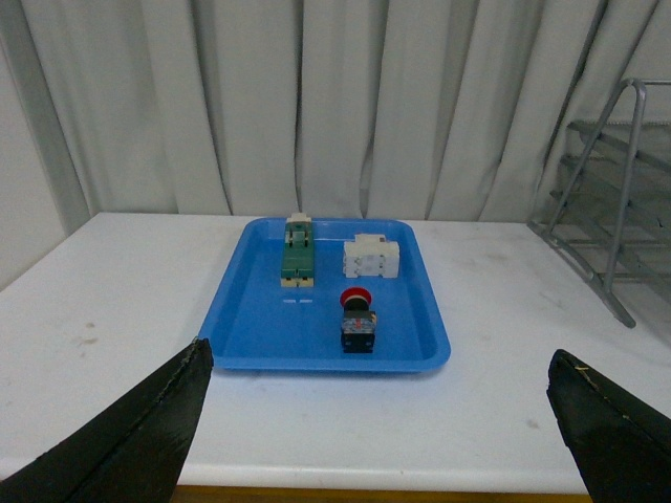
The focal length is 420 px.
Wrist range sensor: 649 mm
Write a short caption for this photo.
Three small parts sit on a tray on a white table, seen from between two dark gripper fingers.
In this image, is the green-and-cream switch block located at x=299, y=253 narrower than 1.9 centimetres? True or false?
False
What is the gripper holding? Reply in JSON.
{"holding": null}
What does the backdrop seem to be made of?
The backdrop seems to be made of pale fabric, hanging in folds like a curtain.
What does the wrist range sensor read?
The wrist range sensor reads 649 mm.
